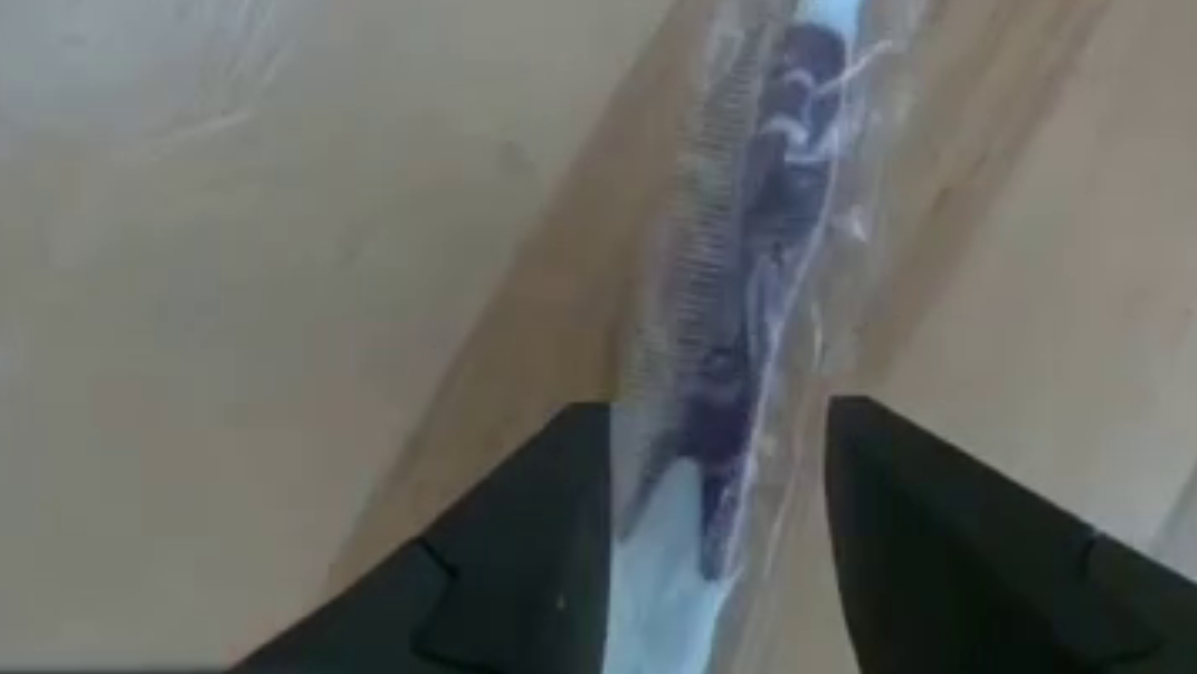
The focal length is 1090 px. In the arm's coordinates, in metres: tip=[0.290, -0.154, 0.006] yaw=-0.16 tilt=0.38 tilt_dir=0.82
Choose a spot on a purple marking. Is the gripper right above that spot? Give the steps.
Purple marking: pixel (705, 414)
Where the gripper would land: (694, 403)
Gap right in the picture ~ 0.001 m
Gap up in the picture ~ -0.002 m
Picture right, in the arm's axes = (cos(yaw), sin(yaw)) = (cos(-0.16), sin(-0.16)) = (0.987, -0.159)
Picture up, in the arm's axes = (-sin(yaw), cos(yaw)) = (0.159, 0.987)
Move = gap right * picture right + gap up * picture up = 0.001 * (0.987, -0.159) + (-0.002) * (0.159, 0.987) = (0.001, -0.002) m
Target = tip + move = (0.290, -0.154) + (0.001, -0.002) = (0.291, -0.156) m
Distance to move = sqrt(0.001**2 + (-0.002)**2) = 0.002 m
Lined up (within 0.02 m)? 0.002 < 0.02, so yes
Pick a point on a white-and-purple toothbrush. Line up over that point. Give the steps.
White-and-purple toothbrush: pixel (766, 129)
Where the gripper would land: (694, 403)
Gap right in the picture ~ 0.008 m
Gap up in the picture ~ 0.031 m
Picture right, in the arm's axes = (cos(yaw), sin(yaw)) = (cos(-0.16), sin(-0.16)) = (0.987, -0.159)
Picture up, in the arm's axes = (-sin(yaw), cos(yaw)) = (0.159, 0.987)
Move = gap right * picture right + gap up * picture up = 0.008 * (0.987, -0.159) + 0.031 * (0.159, 0.987) = (0.013, 0.029) m
Target = tip + move = (0.290, -0.154) + (0.013, 0.029) = (0.303, -0.125) m
Distance to move = sqrt(0.013**2 + 0.029**2) = 0.032 m
Lined up before moving (within 0.02 m)? 0.032 >= 0.02, so no
